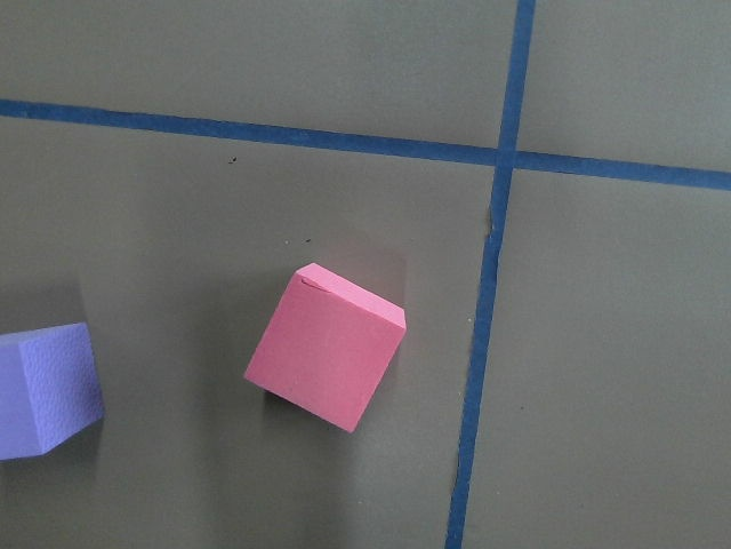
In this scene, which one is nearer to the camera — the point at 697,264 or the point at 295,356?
the point at 295,356

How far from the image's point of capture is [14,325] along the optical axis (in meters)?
0.332

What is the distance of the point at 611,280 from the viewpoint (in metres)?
0.310

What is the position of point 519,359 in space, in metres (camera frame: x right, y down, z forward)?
(0.091, 0.052, 0.318)

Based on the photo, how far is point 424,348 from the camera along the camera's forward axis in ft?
1.048

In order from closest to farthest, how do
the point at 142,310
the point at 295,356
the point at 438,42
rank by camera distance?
the point at 295,356
the point at 438,42
the point at 142,310

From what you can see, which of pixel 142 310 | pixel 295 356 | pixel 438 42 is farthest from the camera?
pixel 142 310

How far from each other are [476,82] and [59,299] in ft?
0.933

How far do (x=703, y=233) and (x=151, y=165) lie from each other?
0.327 metres

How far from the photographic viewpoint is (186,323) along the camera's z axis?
326mm

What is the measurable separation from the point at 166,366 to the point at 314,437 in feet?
0.336

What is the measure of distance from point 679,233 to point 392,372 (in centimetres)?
18.6

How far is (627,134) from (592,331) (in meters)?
0.115

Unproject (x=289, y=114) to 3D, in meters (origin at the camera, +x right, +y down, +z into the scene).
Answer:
(-0.045, -0.092, 0.310)

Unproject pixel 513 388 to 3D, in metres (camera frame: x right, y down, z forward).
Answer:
(0.089, 0.070, 0.319)

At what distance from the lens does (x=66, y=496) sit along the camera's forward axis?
1.118 feet

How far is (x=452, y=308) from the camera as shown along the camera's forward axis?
0.316 meters

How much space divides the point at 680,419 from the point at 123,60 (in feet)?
1.294

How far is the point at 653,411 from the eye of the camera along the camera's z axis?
0.317 m

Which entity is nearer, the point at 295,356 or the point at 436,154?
the point at 295,356

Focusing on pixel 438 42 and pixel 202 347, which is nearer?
pixel 438 42

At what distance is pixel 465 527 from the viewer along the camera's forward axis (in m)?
0.330

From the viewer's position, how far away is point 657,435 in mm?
318
